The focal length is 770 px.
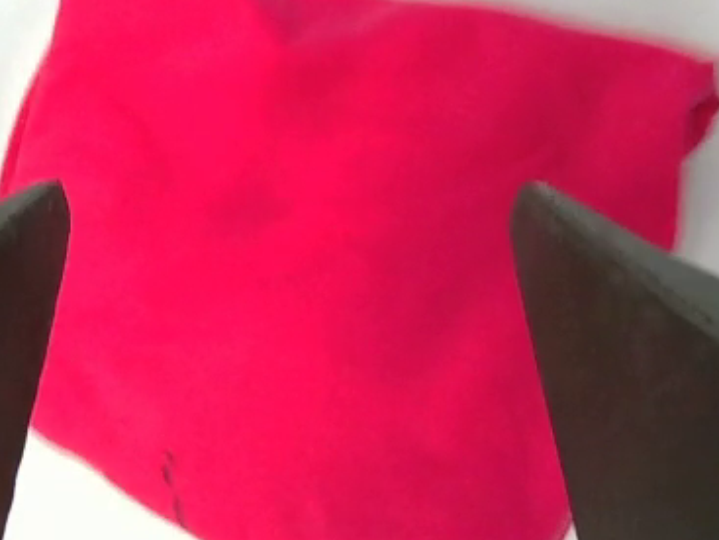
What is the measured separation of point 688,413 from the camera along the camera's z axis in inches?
3.65

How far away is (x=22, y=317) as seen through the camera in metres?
0.120

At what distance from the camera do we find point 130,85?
11.26 inches

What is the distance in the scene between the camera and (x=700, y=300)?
94 mm

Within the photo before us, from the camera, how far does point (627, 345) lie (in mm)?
106

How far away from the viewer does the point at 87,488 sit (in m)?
0.320

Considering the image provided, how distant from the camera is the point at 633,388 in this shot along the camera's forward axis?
10.6 centimetres

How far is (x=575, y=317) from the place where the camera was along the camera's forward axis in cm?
12.4

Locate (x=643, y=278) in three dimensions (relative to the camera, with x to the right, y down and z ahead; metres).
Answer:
(0.036, 0.001, 0.101)

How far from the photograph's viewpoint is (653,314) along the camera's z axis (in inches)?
3.86

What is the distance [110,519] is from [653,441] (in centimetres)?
27.1

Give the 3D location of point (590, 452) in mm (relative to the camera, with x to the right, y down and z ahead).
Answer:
(35, 27, 123)

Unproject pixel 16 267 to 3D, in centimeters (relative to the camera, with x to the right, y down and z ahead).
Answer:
(-5.4, -0.1, 11.6)
